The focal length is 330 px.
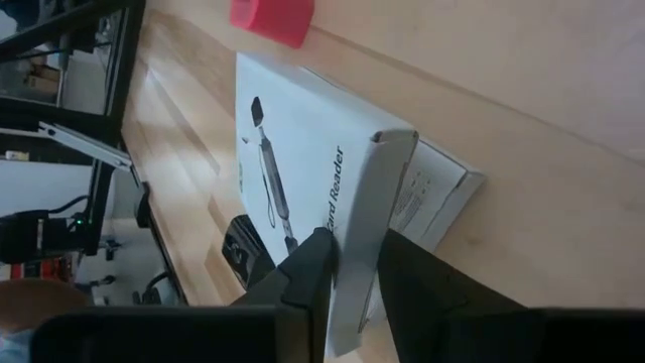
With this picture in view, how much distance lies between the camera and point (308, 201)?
0.115 metres

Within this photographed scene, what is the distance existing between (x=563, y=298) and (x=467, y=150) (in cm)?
6.1

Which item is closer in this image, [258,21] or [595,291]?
[595,291]

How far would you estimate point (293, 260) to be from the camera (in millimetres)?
79

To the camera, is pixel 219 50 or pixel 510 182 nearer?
pixel 510 182

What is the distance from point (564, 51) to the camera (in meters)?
0.109

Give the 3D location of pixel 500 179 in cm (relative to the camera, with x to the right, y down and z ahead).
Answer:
(6.6, -0.2, 12.2)

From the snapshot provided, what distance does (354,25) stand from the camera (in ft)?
0.588

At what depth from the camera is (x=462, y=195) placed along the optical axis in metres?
0.126

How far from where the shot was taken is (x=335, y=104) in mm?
98

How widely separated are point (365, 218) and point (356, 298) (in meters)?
0.031

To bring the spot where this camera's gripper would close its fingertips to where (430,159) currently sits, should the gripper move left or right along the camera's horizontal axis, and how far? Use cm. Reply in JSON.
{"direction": "right", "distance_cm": 3.3}

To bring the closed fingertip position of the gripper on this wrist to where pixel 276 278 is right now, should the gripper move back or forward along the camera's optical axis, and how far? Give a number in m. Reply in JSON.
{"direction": "back", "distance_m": 0.039}

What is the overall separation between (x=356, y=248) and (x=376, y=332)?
0.083 meters

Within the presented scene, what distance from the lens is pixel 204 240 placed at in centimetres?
30.4

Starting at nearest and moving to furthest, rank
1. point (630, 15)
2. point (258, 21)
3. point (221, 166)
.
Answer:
point (630, 15), point (258, 21), point (221, 166)

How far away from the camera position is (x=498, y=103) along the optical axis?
12.4cm

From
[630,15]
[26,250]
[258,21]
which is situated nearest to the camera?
[630,15]

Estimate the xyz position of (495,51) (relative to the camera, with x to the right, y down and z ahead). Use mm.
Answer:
(66, -51, 125)

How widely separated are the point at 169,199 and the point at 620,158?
38.7 centimetres

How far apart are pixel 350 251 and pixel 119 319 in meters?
0.069

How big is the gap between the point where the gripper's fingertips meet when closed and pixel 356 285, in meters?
0.015

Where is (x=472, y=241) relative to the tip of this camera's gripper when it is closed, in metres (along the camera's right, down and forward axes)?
(0.048, 0.004, 0.019)

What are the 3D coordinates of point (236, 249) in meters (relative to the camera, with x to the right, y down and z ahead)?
(-0.053, 0.039, 0.196)

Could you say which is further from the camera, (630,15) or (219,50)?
(219,50)

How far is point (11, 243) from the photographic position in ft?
1.932

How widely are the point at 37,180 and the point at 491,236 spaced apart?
14.906 ft
